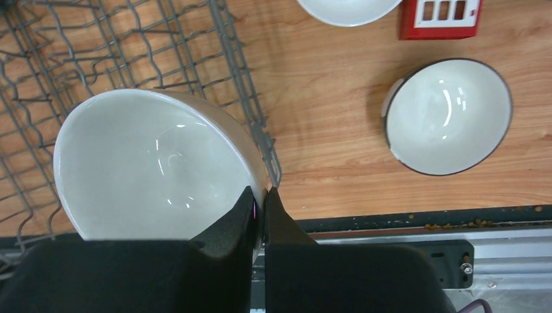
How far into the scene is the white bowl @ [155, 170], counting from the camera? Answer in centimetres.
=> 18.3 centimetres
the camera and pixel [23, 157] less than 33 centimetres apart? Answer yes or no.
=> No
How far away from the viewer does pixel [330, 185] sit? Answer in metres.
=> 0.366 metres
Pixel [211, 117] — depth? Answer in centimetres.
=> 11.7 centimetres
